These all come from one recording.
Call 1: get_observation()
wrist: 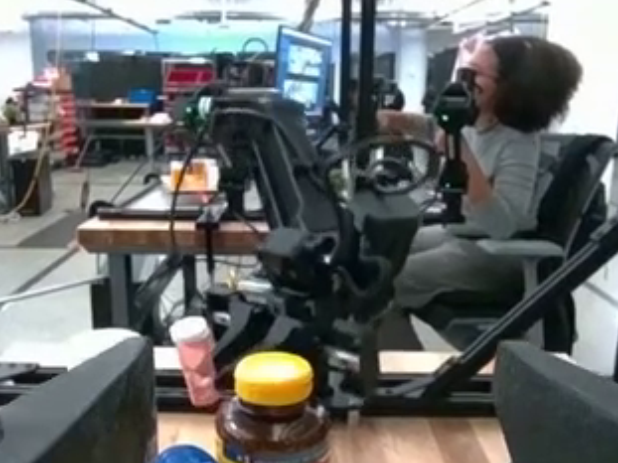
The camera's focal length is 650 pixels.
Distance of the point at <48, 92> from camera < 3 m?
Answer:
No.
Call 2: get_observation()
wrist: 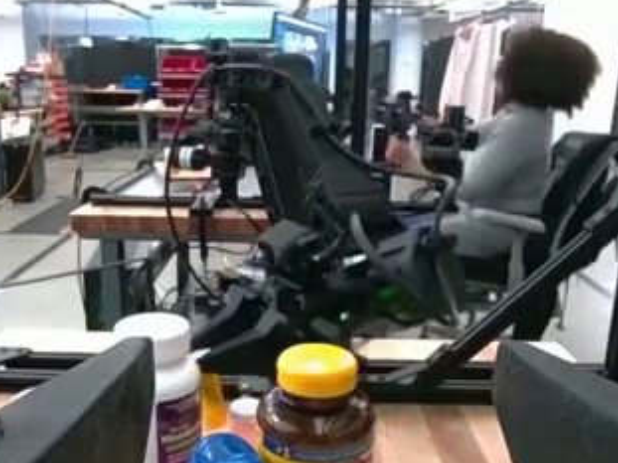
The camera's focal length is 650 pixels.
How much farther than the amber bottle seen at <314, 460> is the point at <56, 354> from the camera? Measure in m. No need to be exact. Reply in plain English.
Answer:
0.4 m behind.
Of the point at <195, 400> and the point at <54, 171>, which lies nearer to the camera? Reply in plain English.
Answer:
It's the point at <195, 400>.
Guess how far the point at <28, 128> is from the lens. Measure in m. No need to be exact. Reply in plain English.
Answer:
It's roughly 5.2 m from the lens.
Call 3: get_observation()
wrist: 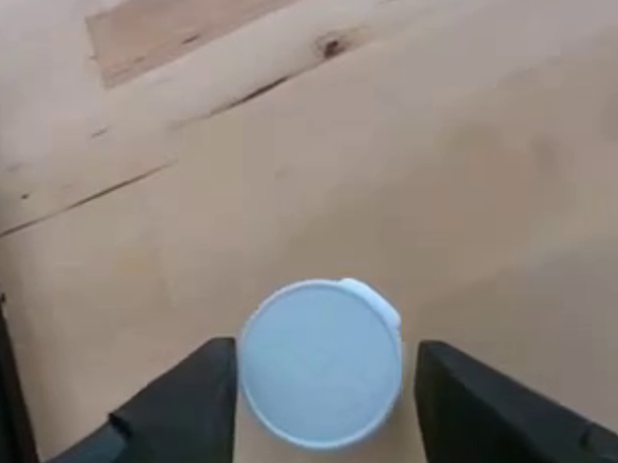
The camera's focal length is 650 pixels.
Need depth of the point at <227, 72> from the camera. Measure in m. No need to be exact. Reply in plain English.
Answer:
Somewhere near 0.2 m.
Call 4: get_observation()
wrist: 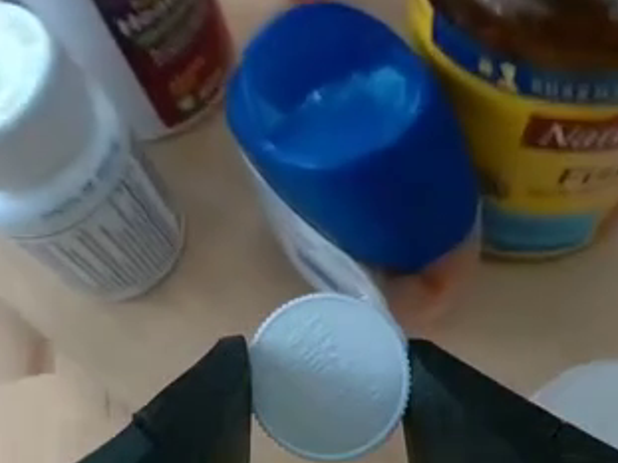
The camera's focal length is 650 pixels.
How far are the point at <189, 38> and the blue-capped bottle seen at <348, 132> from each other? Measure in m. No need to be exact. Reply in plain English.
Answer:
My estimate is 0.1 m.
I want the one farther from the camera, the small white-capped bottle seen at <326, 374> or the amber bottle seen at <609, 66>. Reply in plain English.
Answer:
The amber bottle is the more distant one.
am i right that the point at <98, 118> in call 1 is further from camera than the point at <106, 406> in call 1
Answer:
Yes.
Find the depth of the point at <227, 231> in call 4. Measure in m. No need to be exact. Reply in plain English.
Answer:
0.2 m, roughly.
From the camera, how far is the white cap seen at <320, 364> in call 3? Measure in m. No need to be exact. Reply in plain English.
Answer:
The white cap seen at <320, 364> in call 3 sits about 0.1 m away.
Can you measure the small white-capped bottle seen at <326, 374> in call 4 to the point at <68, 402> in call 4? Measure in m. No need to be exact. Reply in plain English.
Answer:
About 0.2 m.
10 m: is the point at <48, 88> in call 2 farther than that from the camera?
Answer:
No.
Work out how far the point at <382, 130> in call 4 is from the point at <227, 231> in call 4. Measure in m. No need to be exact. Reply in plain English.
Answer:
That's roughly 0.1 m.
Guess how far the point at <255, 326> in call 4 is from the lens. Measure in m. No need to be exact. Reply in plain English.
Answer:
Maybe 0.2 m.
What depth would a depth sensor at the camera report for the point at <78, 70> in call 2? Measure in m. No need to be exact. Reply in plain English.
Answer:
About 5.2 m from the camera.
